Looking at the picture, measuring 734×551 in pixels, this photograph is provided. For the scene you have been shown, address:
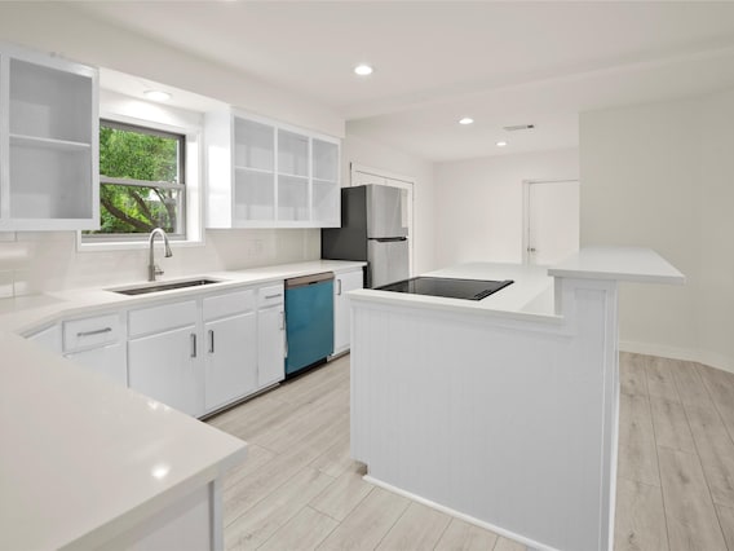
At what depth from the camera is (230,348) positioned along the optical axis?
2935mm

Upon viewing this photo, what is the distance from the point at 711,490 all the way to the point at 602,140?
3.37m

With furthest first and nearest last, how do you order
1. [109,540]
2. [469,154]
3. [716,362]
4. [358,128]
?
[469,154] → [358,128] → [716,362] → [109,540]

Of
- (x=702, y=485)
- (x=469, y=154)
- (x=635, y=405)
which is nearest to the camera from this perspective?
(x=702, y=485)

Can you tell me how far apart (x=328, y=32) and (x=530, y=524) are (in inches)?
109

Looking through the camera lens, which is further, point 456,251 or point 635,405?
point 456,251

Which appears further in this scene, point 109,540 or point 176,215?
point 176,215

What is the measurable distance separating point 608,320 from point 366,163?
13.9 feet

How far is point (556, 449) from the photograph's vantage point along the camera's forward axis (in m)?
1.68

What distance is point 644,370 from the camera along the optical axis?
3.90 m

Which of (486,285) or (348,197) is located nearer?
(486,285)

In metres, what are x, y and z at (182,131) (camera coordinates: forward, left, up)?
(3.32, 1.42, 1.11)

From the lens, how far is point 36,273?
2.43 m

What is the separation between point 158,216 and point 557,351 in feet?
9.53

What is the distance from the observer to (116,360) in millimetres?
2269

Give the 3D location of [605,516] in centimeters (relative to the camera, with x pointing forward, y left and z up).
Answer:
(160, -85, -86)

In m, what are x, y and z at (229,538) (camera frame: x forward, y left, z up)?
(1.73, 0.55, -1.05)

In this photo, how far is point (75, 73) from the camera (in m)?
2.27

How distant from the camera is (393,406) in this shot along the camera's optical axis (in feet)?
6.76

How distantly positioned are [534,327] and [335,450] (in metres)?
1.37

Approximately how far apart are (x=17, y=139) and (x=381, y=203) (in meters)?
2.99

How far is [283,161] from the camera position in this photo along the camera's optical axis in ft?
13.0

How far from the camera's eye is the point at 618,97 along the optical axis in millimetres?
3998
